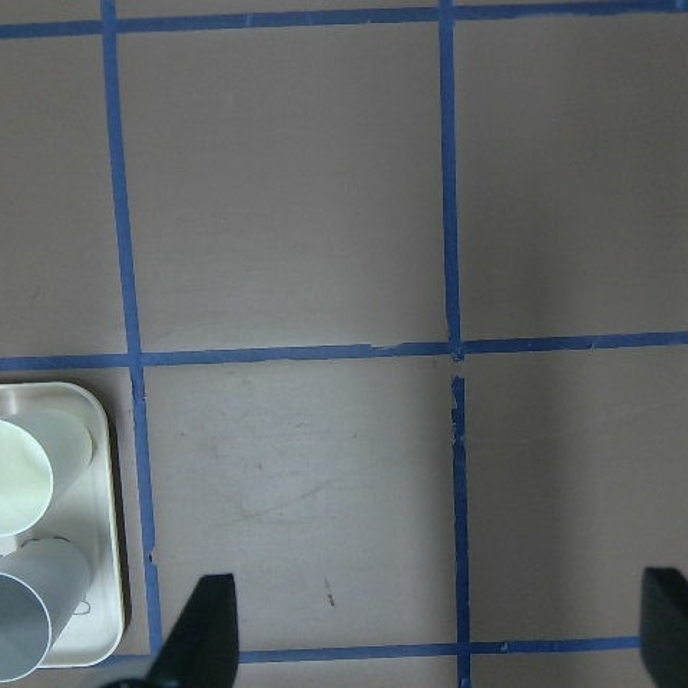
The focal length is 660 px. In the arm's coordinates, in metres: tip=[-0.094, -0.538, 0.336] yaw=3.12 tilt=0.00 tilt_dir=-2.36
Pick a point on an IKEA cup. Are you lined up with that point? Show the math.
IKEA cup: at (2, 469)
Where the gripper would land: (400, 375)
Gap right in the image ≈ -0.289 m
Gap up in the image ≈ -0.061 m
Image right, in the arm's axes = (cos(yaw), sin(yaw)) = (cos(3.12), sin(3.12)) = (-1.000, 0.022)
Image up, in the arm's axes = (-sin(yaw), cos(yaw)) = (-0.022, -1.000)
Move = gap right × image right + gap up × image up = -0.289 × (-1.000, 0.022) + (-0.061) × (-0.022, -1.000) = (0.290, 0.055) m
New position = tip + move = (-0.094, -0.538) + (0.290, 0.055) = (0.196, -0.483) m
Distance to move = √(0.290² + 0.055²) = 0.295 m
Lined up (within 0.02 m)? 0.295 ≥ 0.02, so no
